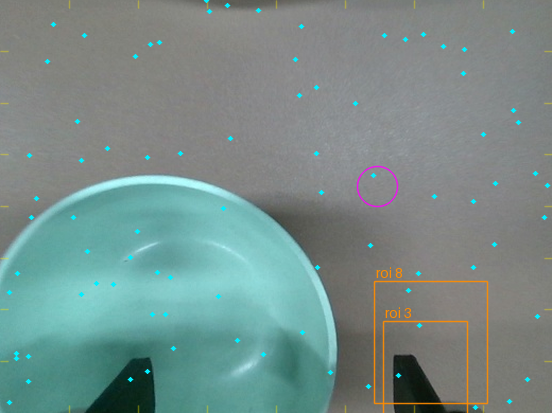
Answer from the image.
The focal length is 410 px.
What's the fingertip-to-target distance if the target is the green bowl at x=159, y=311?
6.9cm
